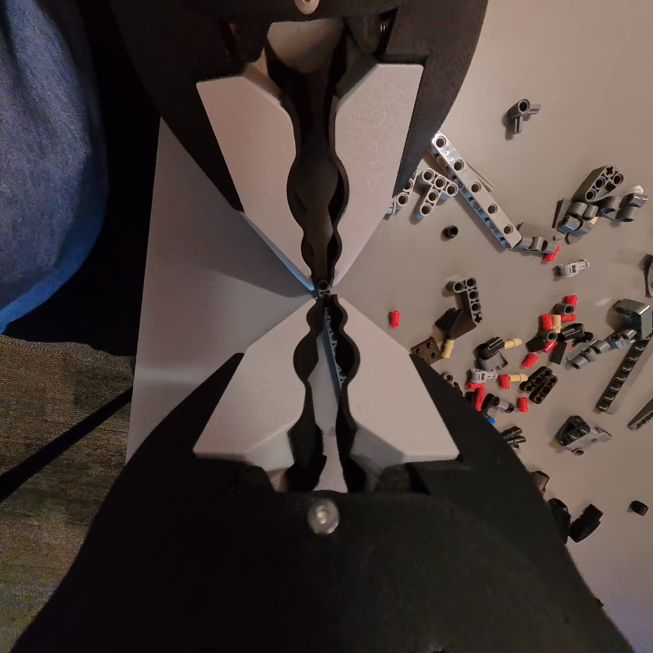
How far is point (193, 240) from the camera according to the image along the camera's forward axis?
157 millimetres

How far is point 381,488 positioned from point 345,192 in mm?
100

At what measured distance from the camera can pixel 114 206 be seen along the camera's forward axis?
9.09 inches

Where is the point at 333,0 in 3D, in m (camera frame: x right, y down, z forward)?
(0.002, -0.075, 0.063)

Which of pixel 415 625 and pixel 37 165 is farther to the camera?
pixel 37 165

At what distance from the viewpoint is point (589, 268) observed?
181mm

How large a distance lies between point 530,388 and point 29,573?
1.761 metres

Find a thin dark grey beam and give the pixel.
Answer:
[333, 339]

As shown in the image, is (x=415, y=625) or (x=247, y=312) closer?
(x=415, y=625)

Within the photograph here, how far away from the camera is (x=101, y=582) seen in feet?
0.137

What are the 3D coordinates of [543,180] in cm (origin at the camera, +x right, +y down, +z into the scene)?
(13.2, -8.9, 16.7)

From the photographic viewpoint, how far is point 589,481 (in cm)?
21.9

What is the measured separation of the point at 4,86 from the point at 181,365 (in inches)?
5.74

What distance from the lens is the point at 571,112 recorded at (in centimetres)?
16.0

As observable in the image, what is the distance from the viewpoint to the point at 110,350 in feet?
1.015

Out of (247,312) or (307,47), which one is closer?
(307,47)

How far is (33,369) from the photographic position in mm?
888

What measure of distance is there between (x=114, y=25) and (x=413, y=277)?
10.08 inches
